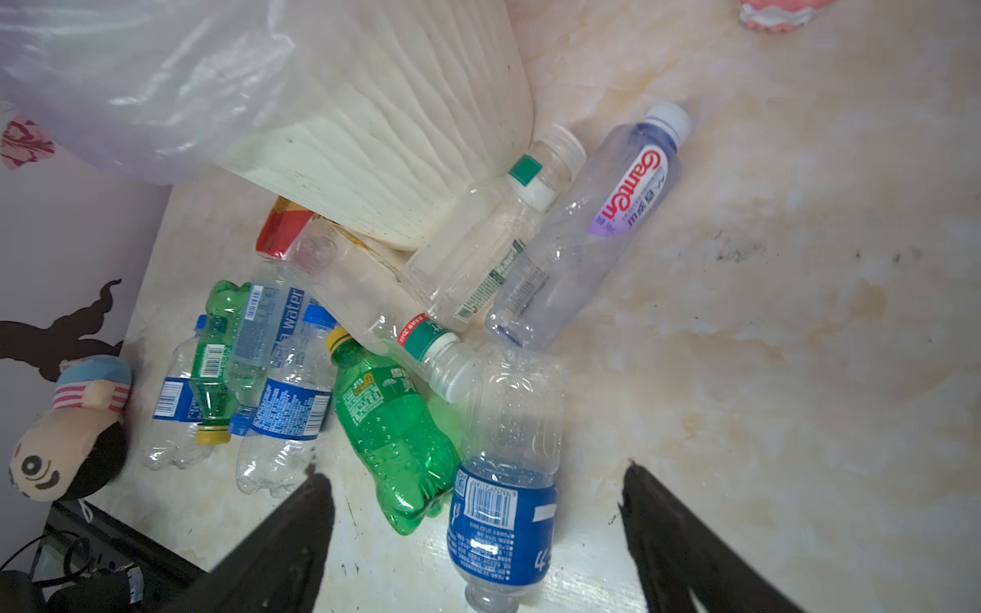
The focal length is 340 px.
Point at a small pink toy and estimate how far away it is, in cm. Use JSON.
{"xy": [771, 22], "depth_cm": 23.9}
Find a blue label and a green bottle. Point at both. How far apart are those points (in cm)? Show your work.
Blue label: pixel (502, 520), depth ~ 19.0 cm
Green bottle: pixel (400, 443), depth ~ 24.1 cm
Difference across the image ~ 7.1 cm
Depth difference = 24.1 - 19.0 = 5.1 cm
Distance = sqrt(difference across the image**2 + depth difference**2) = sqrt(7.1**2 + 5.1**2) = 8.7 cm
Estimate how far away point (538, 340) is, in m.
0.234
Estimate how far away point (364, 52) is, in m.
0.161
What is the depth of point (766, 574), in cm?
18.5
